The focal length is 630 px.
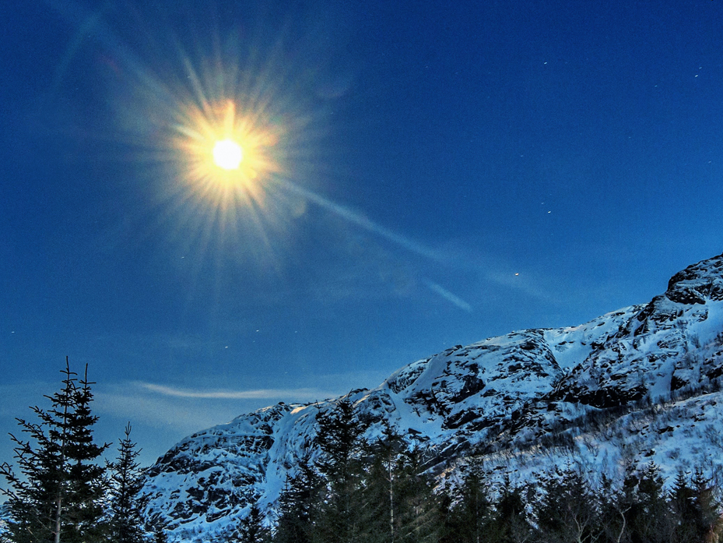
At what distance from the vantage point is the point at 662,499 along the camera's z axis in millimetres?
36547

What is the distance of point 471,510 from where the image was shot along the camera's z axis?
34.7 m

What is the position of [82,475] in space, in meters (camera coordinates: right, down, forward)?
(-7.72, 6.11, 19.49)

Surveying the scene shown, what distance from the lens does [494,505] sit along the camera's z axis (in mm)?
40687

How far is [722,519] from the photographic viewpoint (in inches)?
1119

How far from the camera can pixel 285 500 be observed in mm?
40574

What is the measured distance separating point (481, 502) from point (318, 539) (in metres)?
15.2

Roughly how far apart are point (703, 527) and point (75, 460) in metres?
31.0

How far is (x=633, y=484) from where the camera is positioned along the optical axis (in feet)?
152

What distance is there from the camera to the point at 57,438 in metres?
20.3

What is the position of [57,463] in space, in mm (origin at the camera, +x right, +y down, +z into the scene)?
(-8250, 5646, 19215)

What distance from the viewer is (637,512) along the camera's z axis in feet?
110

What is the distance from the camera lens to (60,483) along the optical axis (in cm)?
1722

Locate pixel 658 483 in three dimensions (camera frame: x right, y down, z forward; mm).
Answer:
(21104, 14931, 39593)
